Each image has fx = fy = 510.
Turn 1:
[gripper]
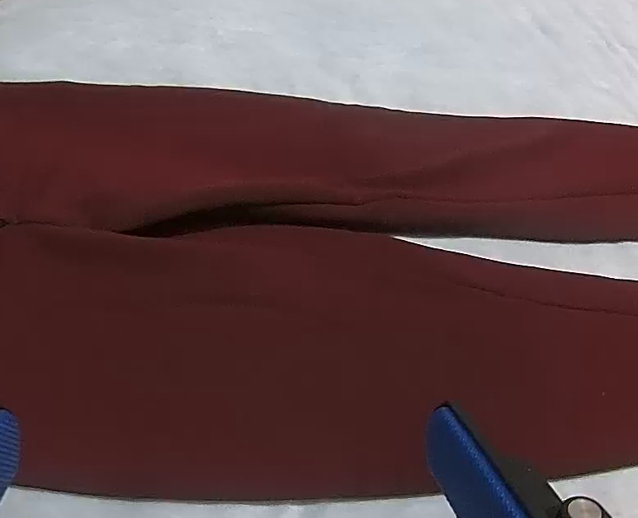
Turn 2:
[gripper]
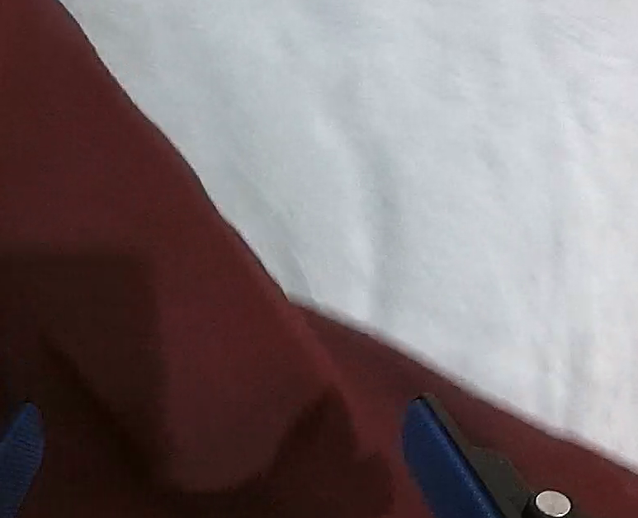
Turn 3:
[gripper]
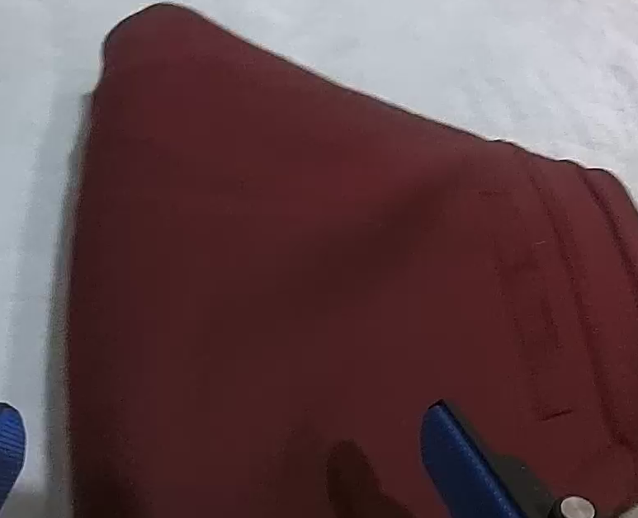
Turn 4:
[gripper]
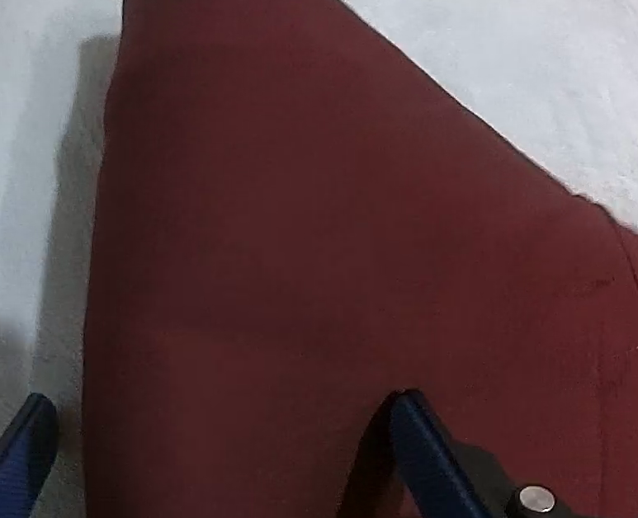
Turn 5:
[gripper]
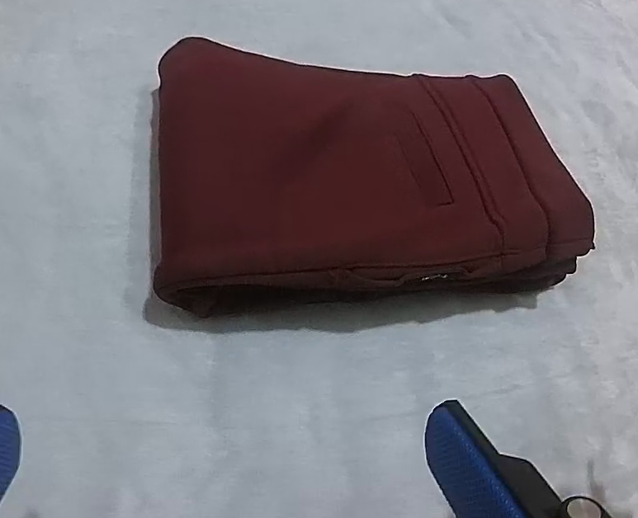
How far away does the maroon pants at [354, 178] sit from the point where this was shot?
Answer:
Around 31.6 centimeters.
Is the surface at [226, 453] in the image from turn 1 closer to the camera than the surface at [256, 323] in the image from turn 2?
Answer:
No.
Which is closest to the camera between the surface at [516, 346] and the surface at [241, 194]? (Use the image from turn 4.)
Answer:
The surface at [241, 194].
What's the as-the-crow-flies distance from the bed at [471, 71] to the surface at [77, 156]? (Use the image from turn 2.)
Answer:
Around 18.3 centimeters.
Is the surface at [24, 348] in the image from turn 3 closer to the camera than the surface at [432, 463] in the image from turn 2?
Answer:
No.
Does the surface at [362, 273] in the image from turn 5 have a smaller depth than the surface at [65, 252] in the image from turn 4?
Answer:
No.
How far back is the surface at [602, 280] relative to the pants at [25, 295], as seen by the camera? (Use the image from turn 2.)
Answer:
Around 8.1 centimeters.
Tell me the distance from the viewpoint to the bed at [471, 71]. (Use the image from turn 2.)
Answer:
Around 22.8 centimeters.
